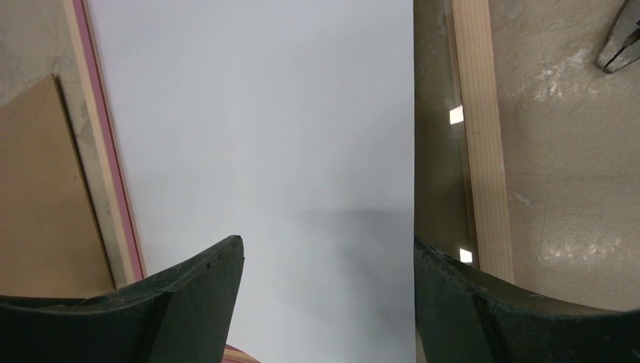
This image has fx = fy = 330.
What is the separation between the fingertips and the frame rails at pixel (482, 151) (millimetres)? 97
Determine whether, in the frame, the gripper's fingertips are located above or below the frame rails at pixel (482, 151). below
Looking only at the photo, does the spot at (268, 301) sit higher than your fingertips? no
